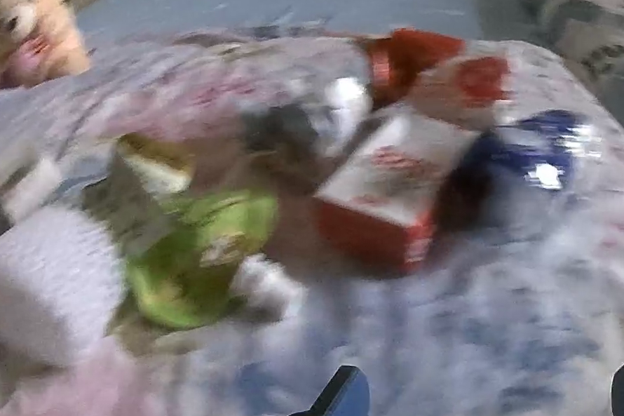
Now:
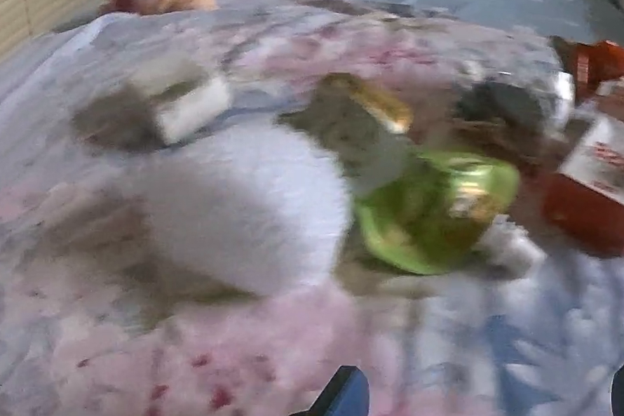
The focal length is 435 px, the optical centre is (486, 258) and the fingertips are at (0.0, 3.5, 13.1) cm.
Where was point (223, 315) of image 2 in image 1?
[46, 385]
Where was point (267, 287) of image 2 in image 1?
[64, 359]
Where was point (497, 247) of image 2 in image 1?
[247, 291]
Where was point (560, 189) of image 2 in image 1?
[324, 211]
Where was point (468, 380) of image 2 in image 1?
out of view
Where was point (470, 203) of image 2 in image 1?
[222, 247]
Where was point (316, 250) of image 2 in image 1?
[96, 319]
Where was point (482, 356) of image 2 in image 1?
[235, 409]
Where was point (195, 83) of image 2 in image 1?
[29, 167]
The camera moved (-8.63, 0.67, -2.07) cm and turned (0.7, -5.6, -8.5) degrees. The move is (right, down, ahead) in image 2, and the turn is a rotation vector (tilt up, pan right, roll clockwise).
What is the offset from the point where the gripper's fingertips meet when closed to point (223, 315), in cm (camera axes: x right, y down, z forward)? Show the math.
Match in image 1: (46, 385)
Lens distortion: too large to triangulate
Depth ≈ 14.7 cm
Right of the camera ≈ -10.3 cm
Down from the camera ≈ 2.2 cm
From the fingertips = (right, down, depth) - fingertips = (-10.3, 2.2, 14.7) - (0.0, 3.5, 13.1) = (-10.3, -1.3, 1.6) cm
Between the fingers? no
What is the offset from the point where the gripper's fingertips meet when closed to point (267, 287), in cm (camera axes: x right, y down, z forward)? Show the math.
Match in image 1: (64, 359)
Lens distortion: too large to triangulate
Depth ≈ 14.6 cm
Right of the camera ≈ -8.1 cm
Down from the camera ≈ 1.1 cm
From the fingertips = (right, down, depth) - fingertips = (-8.1, 1.1, 14.6) - (0.0, 3.5, 13.1) = (-8.1, -2.4, 1.5) cm
Between the fingers? no
